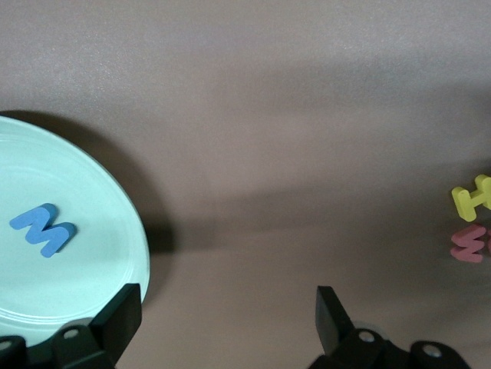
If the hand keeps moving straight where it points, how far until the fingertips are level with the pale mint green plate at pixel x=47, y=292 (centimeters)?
8.2 centimeters
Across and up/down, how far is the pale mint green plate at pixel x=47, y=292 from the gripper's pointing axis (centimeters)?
15.9 centimeters to the left; 3.3 centimeters down
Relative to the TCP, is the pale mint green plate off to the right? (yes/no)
no
